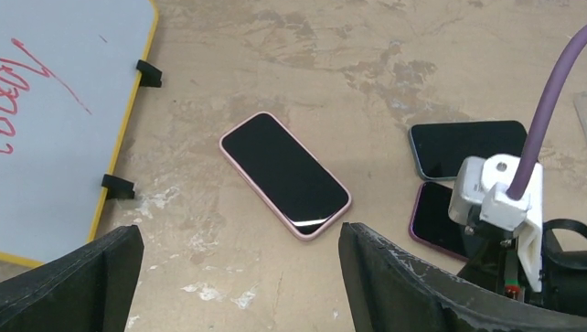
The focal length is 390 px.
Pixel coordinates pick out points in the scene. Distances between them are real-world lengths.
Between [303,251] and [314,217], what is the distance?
0.119ft

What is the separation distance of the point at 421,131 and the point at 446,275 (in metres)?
0.399

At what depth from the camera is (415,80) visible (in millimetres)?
520

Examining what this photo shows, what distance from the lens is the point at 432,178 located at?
450 millimetres

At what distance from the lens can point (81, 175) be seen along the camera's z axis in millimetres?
360

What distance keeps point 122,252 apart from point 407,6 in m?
0.570

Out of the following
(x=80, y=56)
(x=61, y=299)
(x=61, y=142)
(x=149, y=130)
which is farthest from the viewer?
(x=149, y=130)

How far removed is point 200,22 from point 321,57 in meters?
0.172

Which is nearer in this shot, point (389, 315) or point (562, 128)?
point (389, 315)

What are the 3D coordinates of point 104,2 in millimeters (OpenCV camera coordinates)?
(-211, -183, 420)

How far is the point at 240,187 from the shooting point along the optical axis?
0.426 m

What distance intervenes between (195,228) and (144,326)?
0.103m

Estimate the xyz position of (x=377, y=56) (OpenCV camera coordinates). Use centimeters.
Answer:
(11.0, -14.6, 53.2)

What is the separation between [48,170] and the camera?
334 millimetres

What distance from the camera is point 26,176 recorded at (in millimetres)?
317

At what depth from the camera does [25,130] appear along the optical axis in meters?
0.322

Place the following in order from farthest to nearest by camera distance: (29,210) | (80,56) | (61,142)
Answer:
(80,56) > (61,142) > (29,210)

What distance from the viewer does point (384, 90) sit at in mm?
507

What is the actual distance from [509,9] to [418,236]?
401mm

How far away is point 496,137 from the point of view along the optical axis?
18.97 inches

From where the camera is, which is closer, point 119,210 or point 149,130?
point 119,210

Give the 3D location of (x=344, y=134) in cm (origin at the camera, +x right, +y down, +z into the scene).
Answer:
(5.8, -3.7, 47.0)

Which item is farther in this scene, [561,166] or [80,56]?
[561,166]
